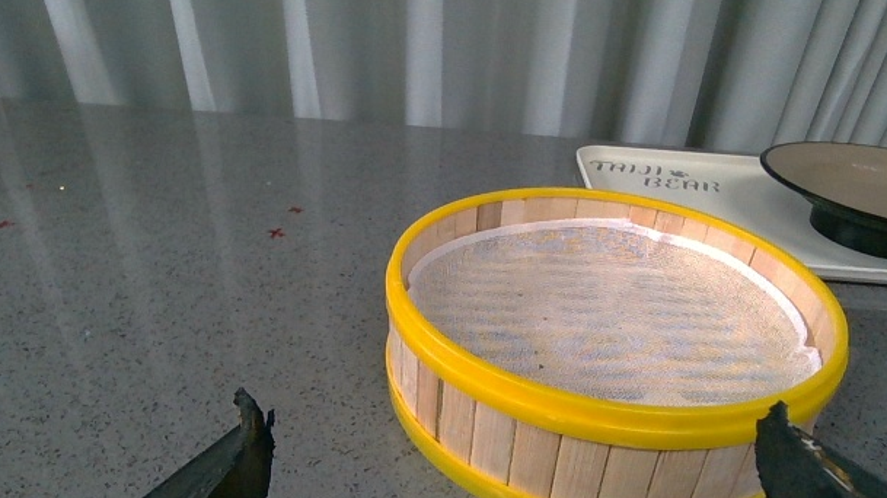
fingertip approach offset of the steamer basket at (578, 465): 0.081 m
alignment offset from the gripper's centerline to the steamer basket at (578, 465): right 0.037 m; down 0.087 m
